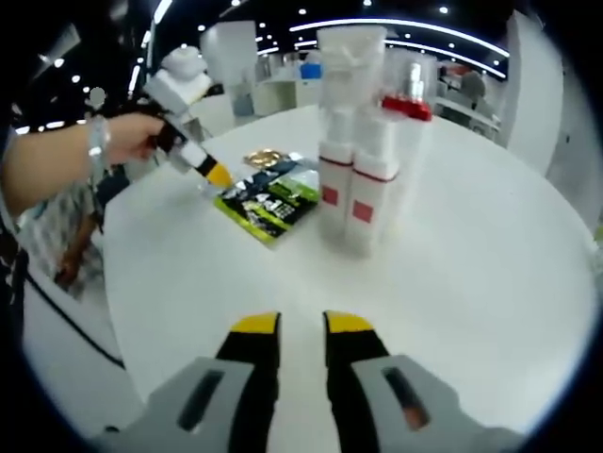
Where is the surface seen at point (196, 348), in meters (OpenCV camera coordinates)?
(-0.084, 0.097, 0.119)

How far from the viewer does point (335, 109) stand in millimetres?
117

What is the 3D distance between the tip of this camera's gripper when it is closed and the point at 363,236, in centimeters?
6.6

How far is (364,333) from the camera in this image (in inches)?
3.22

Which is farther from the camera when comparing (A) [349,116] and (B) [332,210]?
(B) [332,210]

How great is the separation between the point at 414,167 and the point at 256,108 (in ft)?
11.86

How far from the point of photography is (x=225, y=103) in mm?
1642

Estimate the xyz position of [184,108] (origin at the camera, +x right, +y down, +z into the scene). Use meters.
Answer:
(-0.132, -0.133, 0.164)

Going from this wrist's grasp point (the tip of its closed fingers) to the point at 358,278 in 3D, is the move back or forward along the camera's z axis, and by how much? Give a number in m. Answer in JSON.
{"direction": "forward", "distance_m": 0.033}

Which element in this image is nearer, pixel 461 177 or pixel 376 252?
pixel 376 252

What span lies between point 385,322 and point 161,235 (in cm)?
26.9

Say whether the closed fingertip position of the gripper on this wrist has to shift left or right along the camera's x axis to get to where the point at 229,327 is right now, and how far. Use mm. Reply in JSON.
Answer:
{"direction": "left", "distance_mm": 68}

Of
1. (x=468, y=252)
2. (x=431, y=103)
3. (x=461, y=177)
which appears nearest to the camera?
(x=468, y=252)

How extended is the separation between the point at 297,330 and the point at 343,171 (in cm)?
12.0

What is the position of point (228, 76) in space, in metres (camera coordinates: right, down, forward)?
(-1.451, -2.958, 2.893)

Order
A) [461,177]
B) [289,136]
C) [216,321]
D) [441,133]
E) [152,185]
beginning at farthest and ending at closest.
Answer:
1. [441,133]
2. [289,136]
3. [152,185]
4. [461,177]
5. [216,321]

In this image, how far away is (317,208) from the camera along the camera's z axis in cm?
22.8

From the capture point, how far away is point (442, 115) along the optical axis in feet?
5.25

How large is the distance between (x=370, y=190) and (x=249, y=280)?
12.3 centimetres

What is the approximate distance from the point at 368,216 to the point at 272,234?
0.327 ft

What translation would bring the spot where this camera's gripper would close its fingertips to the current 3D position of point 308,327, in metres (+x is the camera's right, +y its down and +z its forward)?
(-0.006, 0.019, 0.007)

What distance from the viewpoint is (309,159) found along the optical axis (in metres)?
0.32

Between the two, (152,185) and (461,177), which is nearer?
(461,177)

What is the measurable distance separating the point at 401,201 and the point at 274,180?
0.17 meters

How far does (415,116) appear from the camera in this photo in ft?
0.33

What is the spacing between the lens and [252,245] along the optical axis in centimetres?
19.4

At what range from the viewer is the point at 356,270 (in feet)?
0.55
